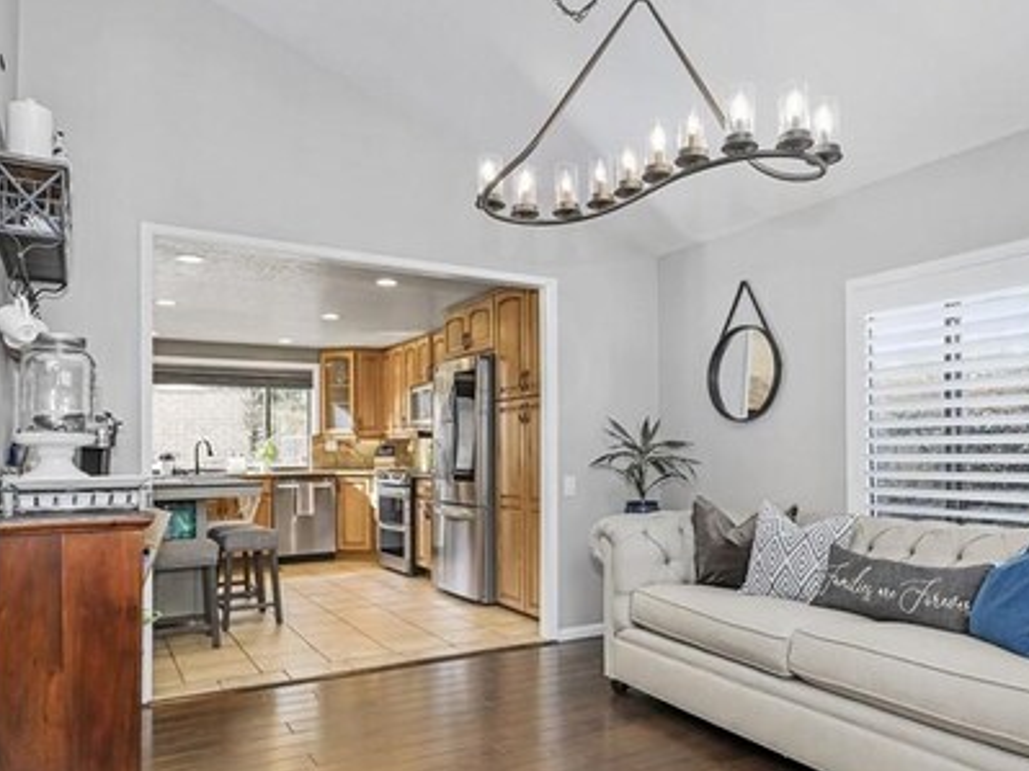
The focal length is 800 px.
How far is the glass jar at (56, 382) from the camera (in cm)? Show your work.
Opposite edges: (58, 333), (58, 431)
Physical size ≈ 34.2 cm
Apparent size = 431 - 333 = 98 px
Depth = focal length * physical size / apparent size = 800 * 34.2 / 98 = 279.2 cm
